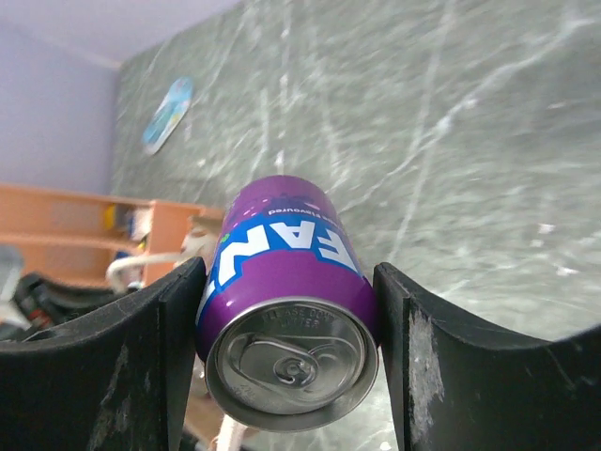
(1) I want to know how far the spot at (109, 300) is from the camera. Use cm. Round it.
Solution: 41 centimetres.
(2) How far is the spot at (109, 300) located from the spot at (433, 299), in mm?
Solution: 404 millimetres.
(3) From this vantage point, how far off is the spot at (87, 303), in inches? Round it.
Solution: 15 inches.
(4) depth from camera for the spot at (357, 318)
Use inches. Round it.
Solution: 4 inches.
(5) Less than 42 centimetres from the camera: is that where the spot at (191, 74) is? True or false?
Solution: False.
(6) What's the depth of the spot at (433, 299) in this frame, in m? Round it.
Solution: 0.10 metres.
